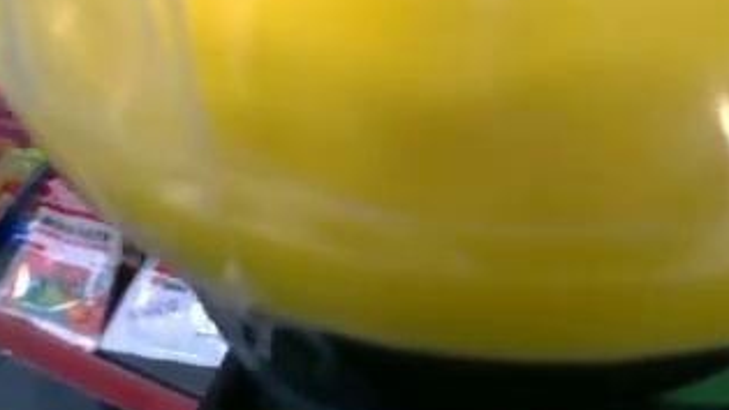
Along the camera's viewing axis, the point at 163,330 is 71.0 centimetres out.
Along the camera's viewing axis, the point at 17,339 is 75.0 centimetres out.
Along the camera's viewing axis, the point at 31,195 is 81.1 centimetres out.
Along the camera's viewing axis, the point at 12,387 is 111.6 centimetres out.
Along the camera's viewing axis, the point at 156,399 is 70.8 centimetres out.
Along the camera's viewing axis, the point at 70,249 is 75.5 centimetres out.
